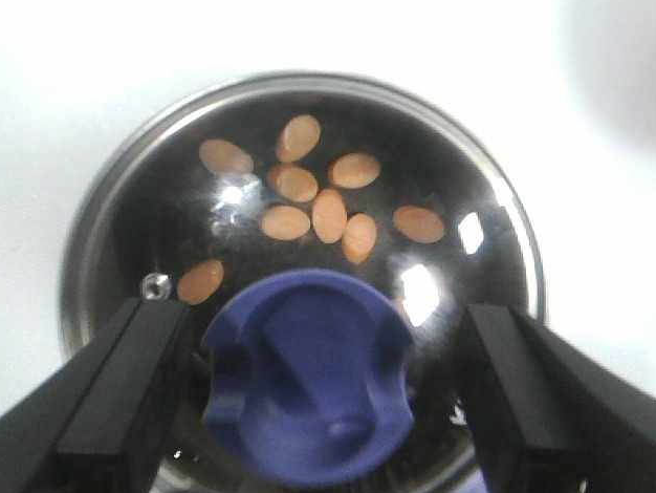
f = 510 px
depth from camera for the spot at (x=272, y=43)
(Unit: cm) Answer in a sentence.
The z-distance from the camera to the spot at (x=272, y=43) is 25.1 centimetres.
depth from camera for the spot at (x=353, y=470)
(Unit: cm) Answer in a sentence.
The z-distance from the camera to the spot at (x=353, y=470) is 14.2 centimetres.
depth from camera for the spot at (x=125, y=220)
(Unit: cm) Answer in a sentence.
The z-distance from the camera to the spot at (x=125, y=220) is 19.1 centimetres.
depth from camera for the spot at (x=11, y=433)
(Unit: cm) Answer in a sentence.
The z-distance from the camera to the spot at (x=11, y=433) is 6.7 centimetres.
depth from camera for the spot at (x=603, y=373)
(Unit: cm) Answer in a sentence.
The z-distance from the camera to the spot at (x=603, y=373) is 8.1 centimetres.
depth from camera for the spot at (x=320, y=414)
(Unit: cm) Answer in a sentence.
The z-distance from the camera to the spot at (x=320, y=414) is 14.3 centimetres.
